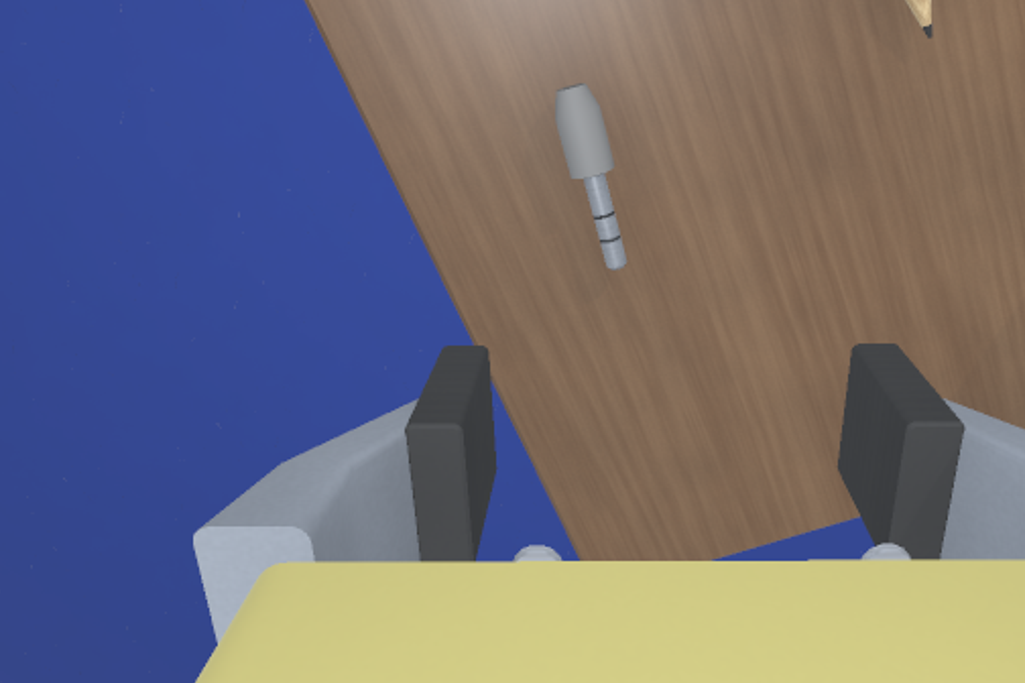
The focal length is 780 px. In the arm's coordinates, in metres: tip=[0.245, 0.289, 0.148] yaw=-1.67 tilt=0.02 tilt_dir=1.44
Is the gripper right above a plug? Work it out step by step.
Plug: pixel (590, 161)
Where the gripper would land: (648, 223)
Error right in the image ≈ -0.017 m
Error up in the image ≈ 0.021 m
Image right, in the arm's axes = (cos(yaw), sin(yaw)) = (cos(-1.67), sin(-1.67)) = (-0.099, -0.995)
Image up, in the arm's axes = (-sin(yaw), cos(yaw)) = (0.995, -0.099)
Move = error right × image right + error up × image up = -0.017 × (-0.099, -0.995) + 0.021 × (0.995, -0.099) = (0.023, 0.015) m
New position = tip + move = (0.245, 0.289) + (0.023, 0.015) = (0.268, 0.304) m
Length of the move = √(0.023² + 0.015²) = 0.027 m
Lined up (within 0.02 m)? 0.027 ≥ 0.02, so no
